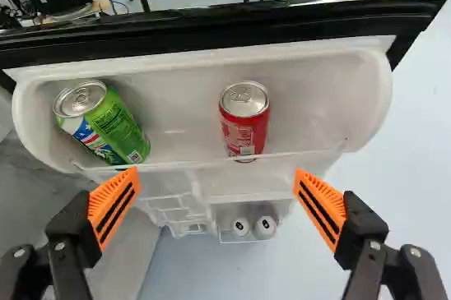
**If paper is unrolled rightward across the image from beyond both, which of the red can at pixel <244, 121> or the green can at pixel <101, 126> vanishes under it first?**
The green can

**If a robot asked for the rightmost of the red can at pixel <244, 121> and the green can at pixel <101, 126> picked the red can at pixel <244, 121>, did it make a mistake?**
No

